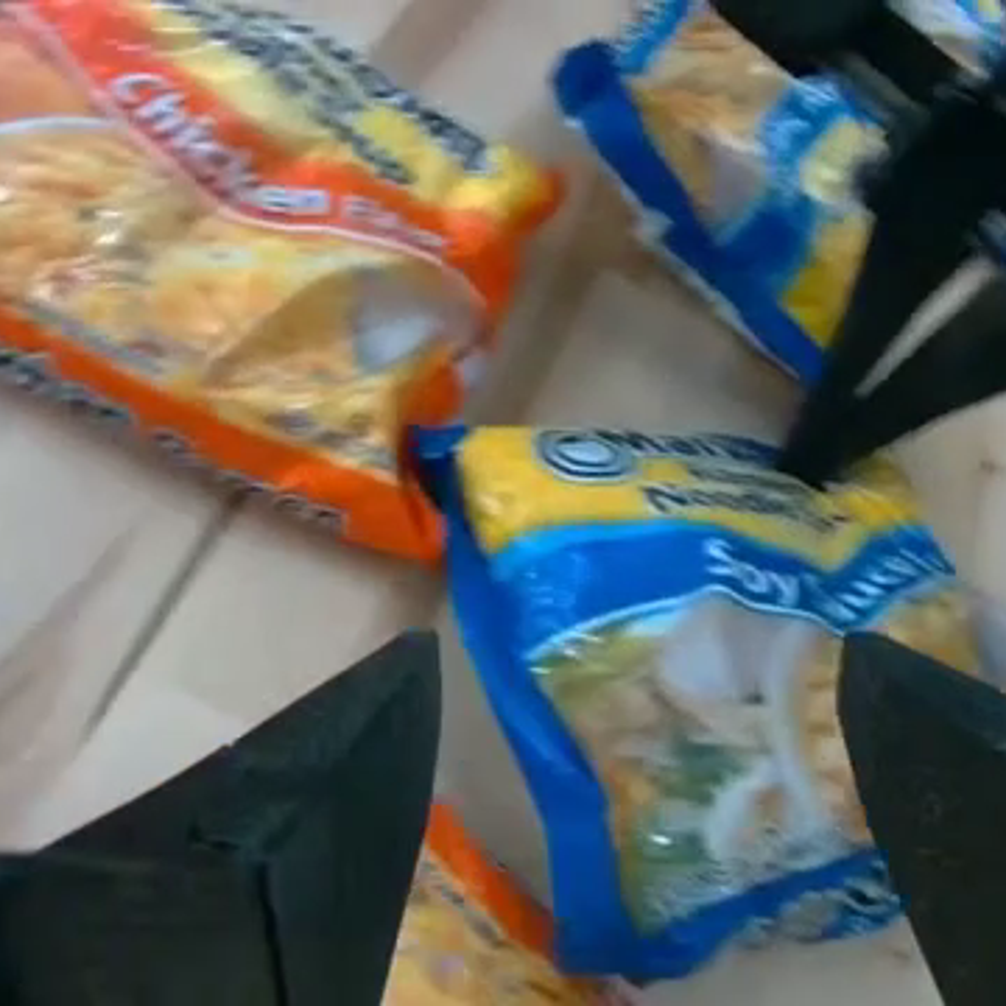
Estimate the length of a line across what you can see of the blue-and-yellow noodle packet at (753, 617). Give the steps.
Actual size: about 10.3 cm
Opposite edges: (708, 436), (833, 935)
Size in pixels = sqrt((833 - 708)^2 + (935 - 436)^2) = 514 px
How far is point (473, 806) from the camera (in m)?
0.17
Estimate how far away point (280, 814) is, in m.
0.06
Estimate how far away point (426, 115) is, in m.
0.21
